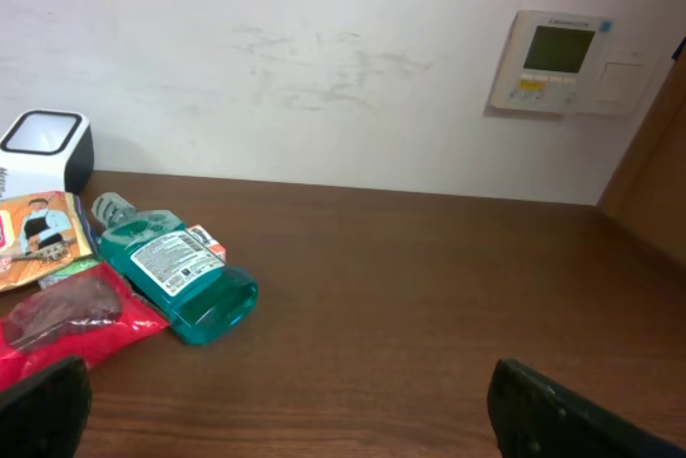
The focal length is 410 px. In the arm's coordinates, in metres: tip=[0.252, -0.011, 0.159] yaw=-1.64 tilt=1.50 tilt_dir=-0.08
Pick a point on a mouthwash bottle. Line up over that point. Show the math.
Mouthwash bottle: at (202, 290)
Where the gripper would land: below the image
Error right in the image ≈ -0.058 m
Error up in the image ≈ 0.198 m
Image right, in the arm's axes = (cos(yaw), sin(yaw)) = (cos(-1.64), sin(-1.64)) = (-0.069, -0.998)
Image up, in the arm's axes = (-sin(yaw), cos(yaw)) = (0.998, -0.069)
Move = error right · image right + error up · image up = -0.058 · (-0.069, -0.998) + 0.198 · (0.998, -0.069) = (0.202, 0.044) m
New position = tip + move = (0.252, -0.011) + (0.202, 0.044) = (0.454, 0.033) m
Distance to move = √(0.202² + 0.044²) = 0.207 m
Lined up already (within 0.02 m)? 0.207 ≥ 0.02, so no
